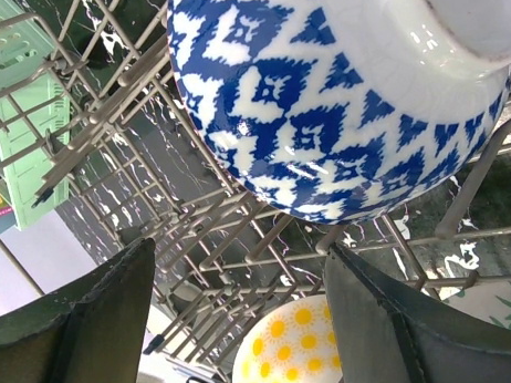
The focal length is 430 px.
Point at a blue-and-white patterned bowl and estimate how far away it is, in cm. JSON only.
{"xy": [343, 53], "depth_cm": 9.8}
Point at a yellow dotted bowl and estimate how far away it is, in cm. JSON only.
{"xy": [287, 374], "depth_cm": 21.6}
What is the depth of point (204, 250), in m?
0.491
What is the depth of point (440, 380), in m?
0.064
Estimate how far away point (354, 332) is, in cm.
11.1
